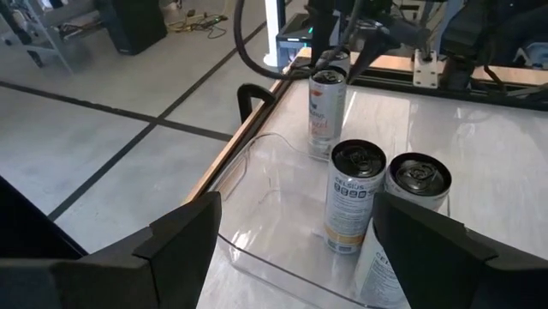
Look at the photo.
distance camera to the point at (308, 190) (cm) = 46
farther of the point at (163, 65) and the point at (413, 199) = point at (163, 65)
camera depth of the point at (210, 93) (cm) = 250
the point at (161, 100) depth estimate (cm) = 248
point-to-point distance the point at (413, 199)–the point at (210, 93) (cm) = 244
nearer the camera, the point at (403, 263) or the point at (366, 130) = point at (403, 263)
